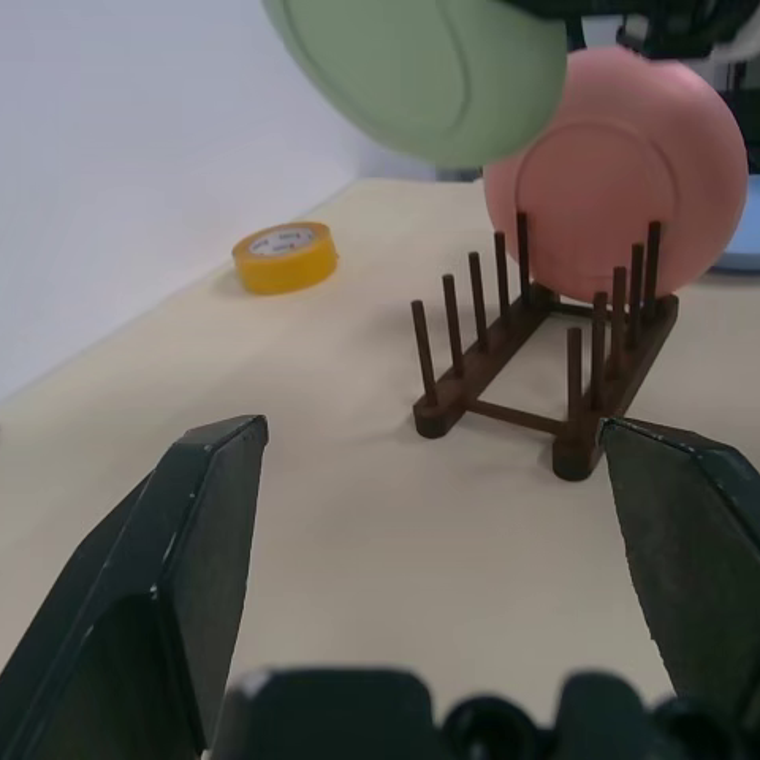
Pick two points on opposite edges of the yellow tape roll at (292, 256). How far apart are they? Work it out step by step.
Actual size: about 10.2 cm
Opposite edges: (236, 271), (334, 246)
Apparent size = sqrt((334 - 236)^2 + (271 - 246)^2) = 101 px
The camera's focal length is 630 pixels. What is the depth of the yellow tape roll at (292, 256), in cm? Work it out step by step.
Depth = focal length * actual size / apparent size = 630 * 10.2 / 101 = 63.6 cm
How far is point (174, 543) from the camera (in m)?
0.064
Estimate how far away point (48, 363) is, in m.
0.575
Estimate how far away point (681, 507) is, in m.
0.079
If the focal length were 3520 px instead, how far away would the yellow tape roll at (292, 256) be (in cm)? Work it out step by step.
Depth = focal length * actual size / apparent size = 3520 * 10.2 / 101 = 355.5 cm
